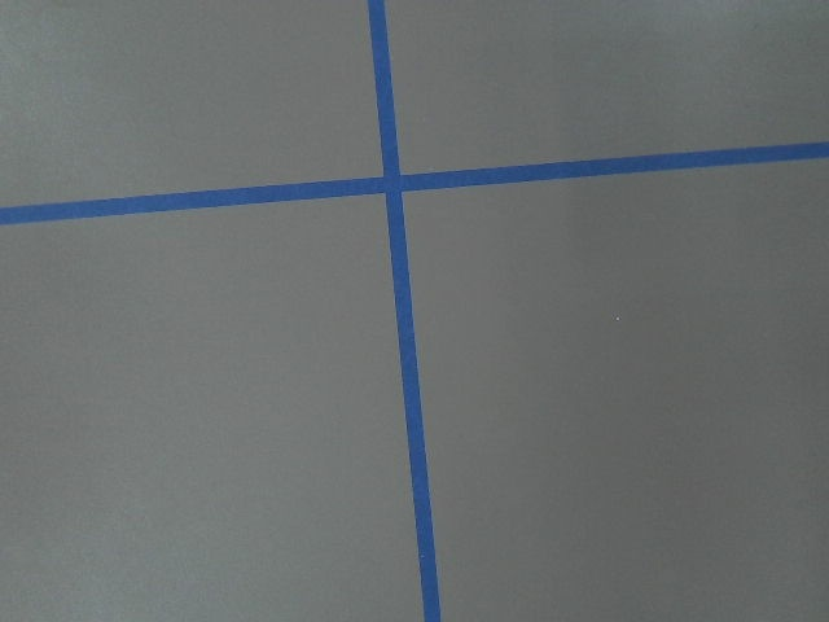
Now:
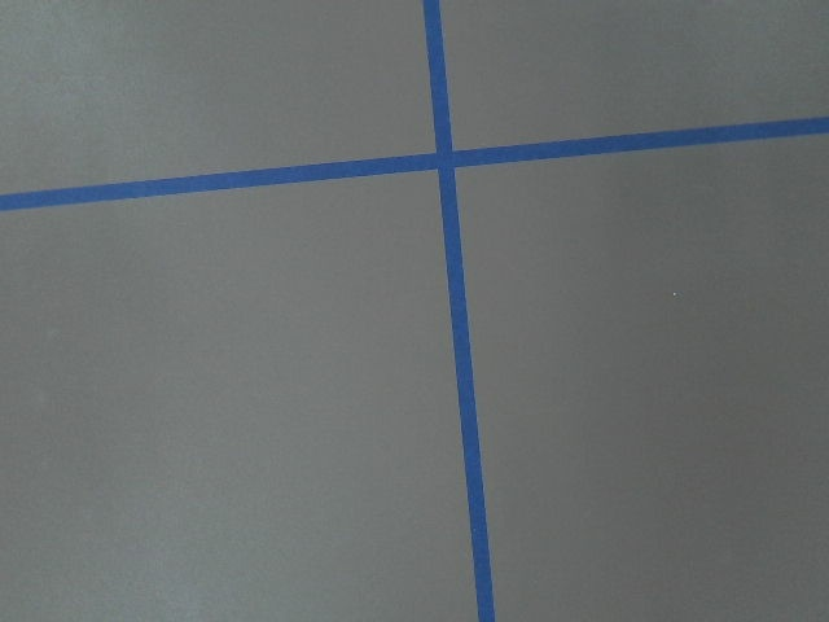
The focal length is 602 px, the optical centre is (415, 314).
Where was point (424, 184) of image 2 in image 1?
[371, 206]
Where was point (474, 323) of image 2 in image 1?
[422, 347]
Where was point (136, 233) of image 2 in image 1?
[74, 255]
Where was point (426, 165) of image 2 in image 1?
[374, 188]
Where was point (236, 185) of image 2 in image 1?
[179, 207]
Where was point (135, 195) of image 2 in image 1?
[73, 215]
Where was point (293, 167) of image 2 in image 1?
[238, 189]
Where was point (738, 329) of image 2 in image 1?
[679, 352]
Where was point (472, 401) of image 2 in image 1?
[419, 424]
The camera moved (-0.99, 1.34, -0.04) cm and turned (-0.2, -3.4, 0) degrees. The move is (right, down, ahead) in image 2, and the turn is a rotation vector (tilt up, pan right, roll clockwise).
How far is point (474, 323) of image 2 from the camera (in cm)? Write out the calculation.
In image 1: (422, 347)
Lens distortion: small
With the camera's turn undone = (422, 347) rotated by (0.2, 3.4, 0) degrees = (458, 345)
Shift in y = 345 - 323 = 22 px
Pixels from centre = 345 - 314 = 31 px
Depth = (focal length × move down - pixels from centre × move ahead) / shift = (602 × 1.34 - 31 × (-0.04)) / 22 = (806.68 - (-1.24)) / 22 = 807.92 / 22 = 36.7 cm
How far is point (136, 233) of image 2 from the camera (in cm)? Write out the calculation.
In image 1: (74, 255)
Lens distortion: small
With the camera's turn undone = (74, 255) rotated by (0.2, 3.4, 0) degrees = (120, 255)
Shift in y = 255 - 233 = 22 px
Pixels from centre = 255 - 314 = -59 px
Depth = (focal length × move down - pixels from centre × move ahead) / shift = (602 × 1.34 - (-59) × (-0.04)) / 22 = (806.68 - 2.36) / 22 = 804.32 / 22 = 36.6 cm
